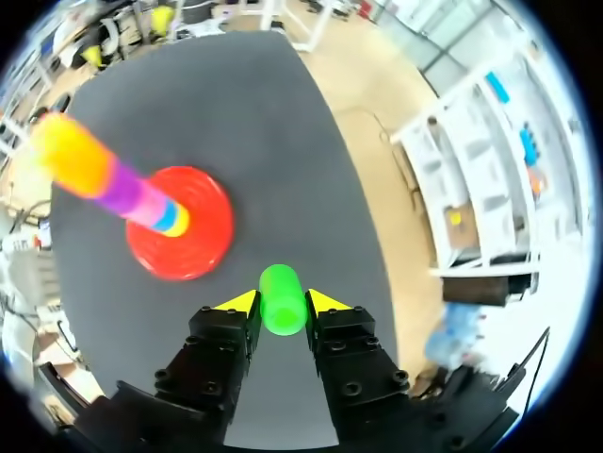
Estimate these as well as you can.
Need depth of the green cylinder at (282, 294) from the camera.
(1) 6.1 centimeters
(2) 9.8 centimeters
(2)
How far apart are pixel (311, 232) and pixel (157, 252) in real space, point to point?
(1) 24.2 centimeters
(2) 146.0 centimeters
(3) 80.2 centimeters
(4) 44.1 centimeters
(1)
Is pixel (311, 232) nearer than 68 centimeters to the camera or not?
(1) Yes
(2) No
(1)
